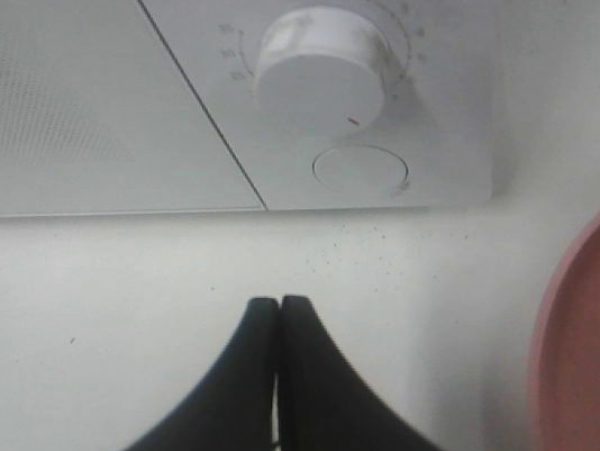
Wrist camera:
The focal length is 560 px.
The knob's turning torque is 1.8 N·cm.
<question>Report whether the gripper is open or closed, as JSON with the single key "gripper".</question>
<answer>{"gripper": "closed"}</answer>
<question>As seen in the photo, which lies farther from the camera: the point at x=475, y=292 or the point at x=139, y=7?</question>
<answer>the point at x=475, y=292</answer>
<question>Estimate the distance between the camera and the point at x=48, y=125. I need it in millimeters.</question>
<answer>roughly 196 millimeters</answer>
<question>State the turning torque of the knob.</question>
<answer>1.8 N·cm</answer>
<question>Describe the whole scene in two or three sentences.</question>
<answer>A light grey device with a round knob, a circle below the knob and a finely dotted panel on the left sits at the top of the view, against a plain pale surface. Part of a pinkish-red object with a curved rim shows at the right edge. Two dark gripper fingers come up from the bottom, with their tips together.</answer>
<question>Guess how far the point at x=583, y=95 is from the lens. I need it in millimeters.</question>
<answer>roughly 248 millimeters</answer>
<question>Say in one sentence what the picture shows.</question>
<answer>The picture shows dark gripper fingers over a pale surface, facing a grey device with a round knob, with part of a curved pinkish-red object on the right.</answer>
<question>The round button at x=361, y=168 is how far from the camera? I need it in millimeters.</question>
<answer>roughly 194 millimeters</answer>
